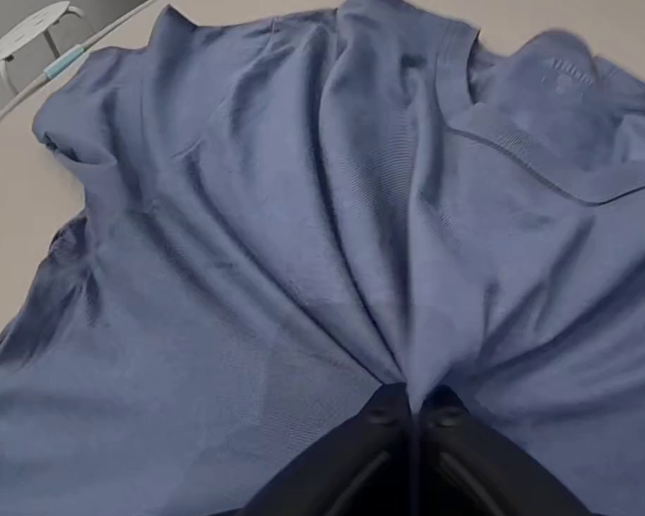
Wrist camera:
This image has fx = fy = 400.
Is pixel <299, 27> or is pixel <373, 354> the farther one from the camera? pixel <299, 27>
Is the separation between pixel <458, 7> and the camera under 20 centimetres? No.
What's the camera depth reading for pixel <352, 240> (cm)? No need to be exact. 14
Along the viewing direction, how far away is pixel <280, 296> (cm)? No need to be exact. 14
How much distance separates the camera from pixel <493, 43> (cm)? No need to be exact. 23
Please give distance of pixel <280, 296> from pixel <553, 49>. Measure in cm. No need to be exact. 18
